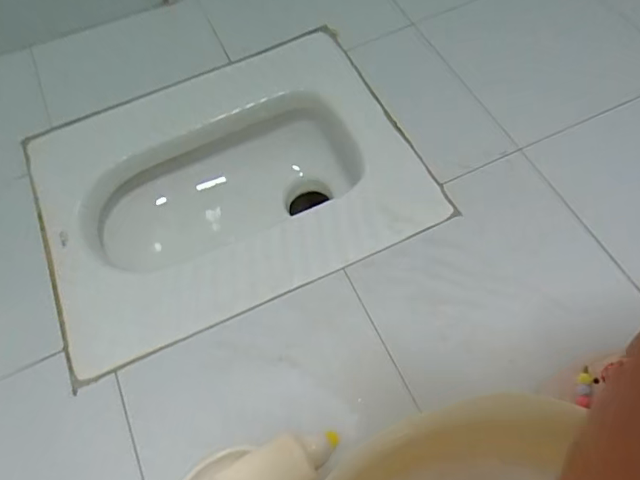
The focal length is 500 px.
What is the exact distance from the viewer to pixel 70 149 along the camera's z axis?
0.777 m

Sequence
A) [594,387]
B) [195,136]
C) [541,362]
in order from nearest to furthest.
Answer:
[594,387], [541,362], [195,136]

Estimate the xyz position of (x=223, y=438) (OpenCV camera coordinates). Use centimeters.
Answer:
(-10.6, 22.0, 54.9)

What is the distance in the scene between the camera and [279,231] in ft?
2.220

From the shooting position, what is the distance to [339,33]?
87.3 cm

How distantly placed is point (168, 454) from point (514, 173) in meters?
0.567

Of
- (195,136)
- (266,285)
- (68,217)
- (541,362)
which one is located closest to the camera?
(541,362)

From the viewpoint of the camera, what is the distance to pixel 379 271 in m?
0.636

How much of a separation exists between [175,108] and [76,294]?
13.27 inches

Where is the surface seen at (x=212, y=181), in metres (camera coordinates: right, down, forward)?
(-0.182, -0.100, 0.859)

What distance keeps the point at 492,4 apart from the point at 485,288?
0.545 metres

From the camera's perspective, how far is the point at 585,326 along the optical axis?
0.589m

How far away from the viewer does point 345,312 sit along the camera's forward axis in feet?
2.018

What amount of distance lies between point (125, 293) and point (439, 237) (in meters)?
0.418

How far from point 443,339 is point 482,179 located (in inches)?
9.38

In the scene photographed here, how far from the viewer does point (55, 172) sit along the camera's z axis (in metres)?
0.764

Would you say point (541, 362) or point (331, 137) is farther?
point (331, 137)

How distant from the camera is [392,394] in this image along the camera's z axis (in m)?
0.573

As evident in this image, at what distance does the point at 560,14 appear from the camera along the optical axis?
1.004 meters

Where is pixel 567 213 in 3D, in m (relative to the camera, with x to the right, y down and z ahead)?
(0.336, -0.036, 0.674)

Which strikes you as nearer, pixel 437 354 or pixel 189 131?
pixel 437 354

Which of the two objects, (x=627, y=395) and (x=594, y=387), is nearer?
(x=627, y=395)

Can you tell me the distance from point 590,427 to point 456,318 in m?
0.330
